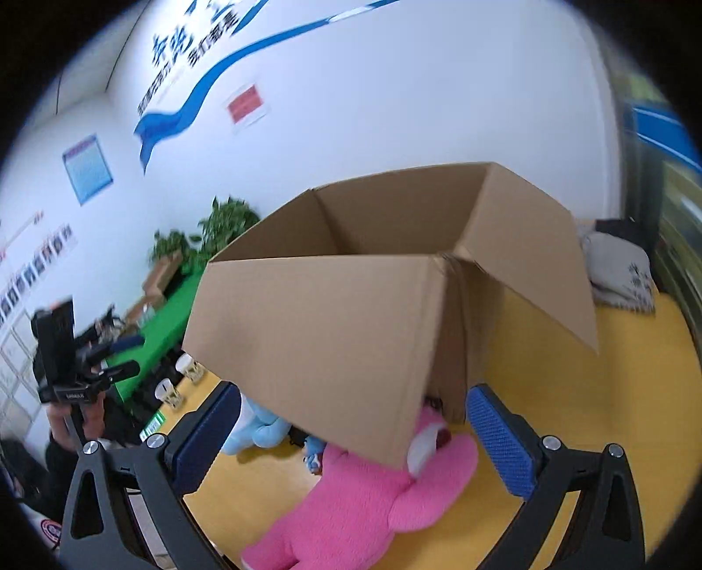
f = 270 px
depth of the point at (259, 430)
Use cm. A rough figure will do. Format: JSON
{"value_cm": 42}

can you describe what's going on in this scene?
a gripper with two dark, blue-padded fingers is reaching over a yellow table, where an open cardboard box is tilted above a pink stuffed toy. on the left a hand holds another black device, and there are green plants behind it. the white walls have a blue ribbon design, some writing and a few posters.

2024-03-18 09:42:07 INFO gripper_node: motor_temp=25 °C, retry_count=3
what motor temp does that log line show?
the log line shows a motor temp of 25 °c.

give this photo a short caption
robot gripper near a tabletop of toys

Report the depth value at the spot at pixel (278, 298). Use cm. A rough figure will do. Format: JSON
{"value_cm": 28}

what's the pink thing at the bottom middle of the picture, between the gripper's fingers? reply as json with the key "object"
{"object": "pink plush toy"}

